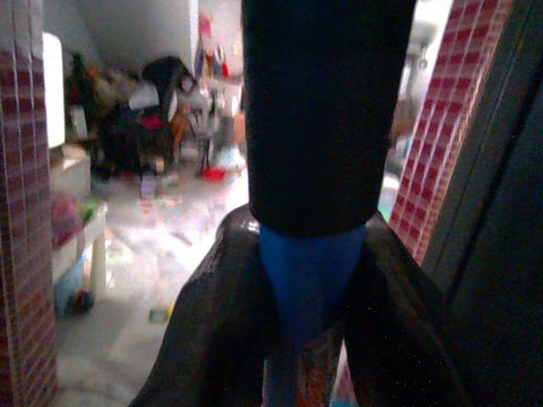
pixel [47, 166] ↔ the blue broom handle at [310, 281] distance: 36.3 inches.
pixel [341, 322] range from camera: 3.0 inches.
closest to lens, the blue broom handle at [310, 281] or pixel [471, 69]: The blue broom handle at [310, 281].
